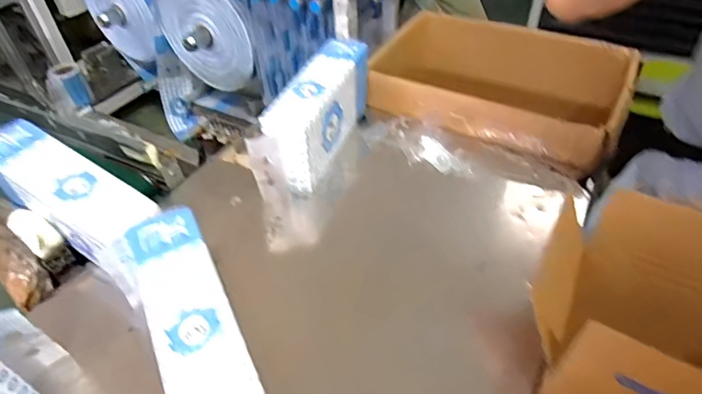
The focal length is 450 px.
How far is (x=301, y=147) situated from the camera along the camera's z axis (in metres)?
0.799

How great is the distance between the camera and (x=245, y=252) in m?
0.869

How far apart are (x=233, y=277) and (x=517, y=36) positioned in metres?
0.883

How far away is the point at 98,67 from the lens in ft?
7.586

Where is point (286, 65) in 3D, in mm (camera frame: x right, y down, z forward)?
(-238, -486, 1672)

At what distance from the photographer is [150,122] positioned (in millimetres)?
2304

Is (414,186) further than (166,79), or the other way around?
(166,79)

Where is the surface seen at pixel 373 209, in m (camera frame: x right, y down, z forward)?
(0.046, 0.025, 0.909)

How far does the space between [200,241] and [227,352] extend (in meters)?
0.172

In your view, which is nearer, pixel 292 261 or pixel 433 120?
pixel 292 261

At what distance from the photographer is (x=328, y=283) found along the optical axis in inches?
34.89

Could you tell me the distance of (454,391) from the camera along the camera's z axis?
30.96 inches

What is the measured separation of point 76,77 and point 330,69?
1.800 meters

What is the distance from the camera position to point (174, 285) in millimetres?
558

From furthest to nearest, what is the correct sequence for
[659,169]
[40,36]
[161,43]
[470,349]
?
1. [40,36]
2. [161,43]
3. [470,349]
4. [659,169]

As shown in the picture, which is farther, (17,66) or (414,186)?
(17,66)

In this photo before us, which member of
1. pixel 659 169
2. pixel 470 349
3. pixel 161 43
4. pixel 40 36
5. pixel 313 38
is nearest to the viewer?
pixel 659 169

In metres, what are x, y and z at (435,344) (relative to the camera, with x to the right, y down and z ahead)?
(0.153, 0.267, 0.817)

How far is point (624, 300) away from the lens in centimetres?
65.8

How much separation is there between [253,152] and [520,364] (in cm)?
58.2

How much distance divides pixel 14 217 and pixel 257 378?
0.548 meters

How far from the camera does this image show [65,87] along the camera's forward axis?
6.809 ft

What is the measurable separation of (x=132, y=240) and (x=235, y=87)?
4.933 ft
